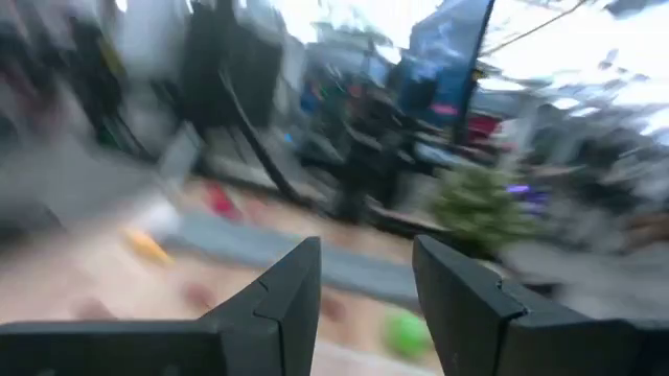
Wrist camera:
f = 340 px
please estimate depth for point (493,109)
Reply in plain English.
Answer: Close to 3931 millimetres.
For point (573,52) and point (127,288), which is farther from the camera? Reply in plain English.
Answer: Point (573,52).
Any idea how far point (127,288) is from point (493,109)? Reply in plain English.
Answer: They're about 4250 millimetres apart.
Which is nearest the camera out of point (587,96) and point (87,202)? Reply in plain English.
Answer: The closer one is point (87,202).
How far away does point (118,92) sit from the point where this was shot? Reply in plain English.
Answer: Depth: 777 millimetres.
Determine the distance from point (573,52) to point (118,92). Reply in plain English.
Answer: Around 3715 millimetres.
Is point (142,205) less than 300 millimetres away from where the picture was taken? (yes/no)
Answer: No.
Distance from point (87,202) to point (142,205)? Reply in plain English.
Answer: Straight line: 80 millimetres.
